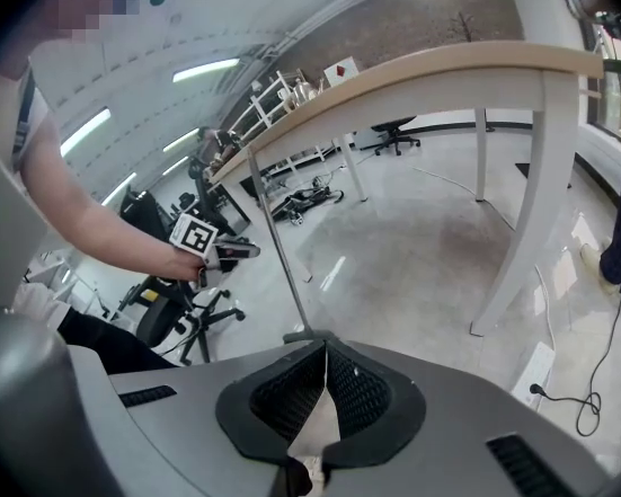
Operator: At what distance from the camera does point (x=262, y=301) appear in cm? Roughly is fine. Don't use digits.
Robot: one hundred six centimetres
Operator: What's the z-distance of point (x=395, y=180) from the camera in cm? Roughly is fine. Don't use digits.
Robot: one hundred thirty-nine centimetres
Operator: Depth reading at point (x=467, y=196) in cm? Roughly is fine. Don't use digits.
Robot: eighty-four centimetres
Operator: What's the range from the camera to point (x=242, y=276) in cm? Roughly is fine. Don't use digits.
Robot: one hundred forty-two centimetres
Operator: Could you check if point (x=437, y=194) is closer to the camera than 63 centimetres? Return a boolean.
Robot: false
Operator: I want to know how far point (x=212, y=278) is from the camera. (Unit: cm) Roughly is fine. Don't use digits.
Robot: thirty-five centimetres
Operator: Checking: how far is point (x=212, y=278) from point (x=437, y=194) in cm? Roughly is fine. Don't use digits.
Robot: one hundred thirty-six centimetres
